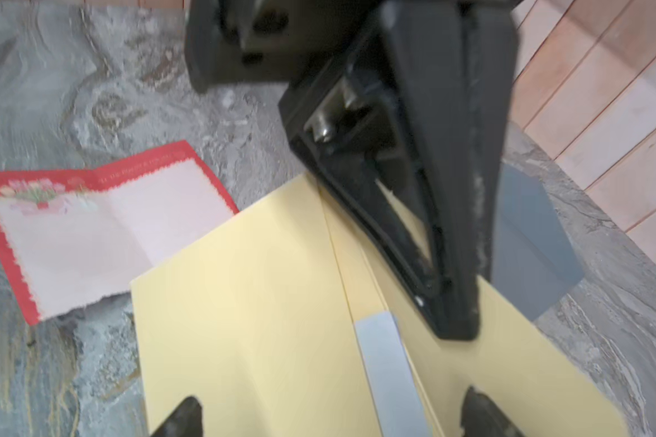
**Question:** To hide the letter paper @ (85, 232), which half of the photo should you cover, the right or left?
A. right
B. left
**Answer:** B

**Question:** Compared with the right side of the image, does the left side show less or more of the letter paper @ (85, 232)?
A. less
B. more
**Answer:** B

